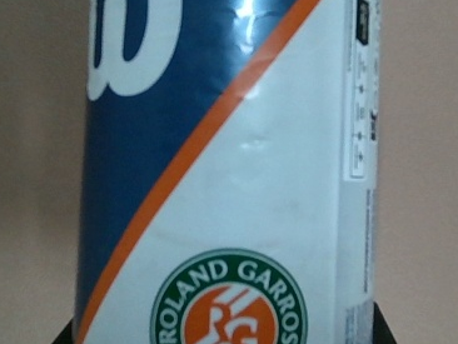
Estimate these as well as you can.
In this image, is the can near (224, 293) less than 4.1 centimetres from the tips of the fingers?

No

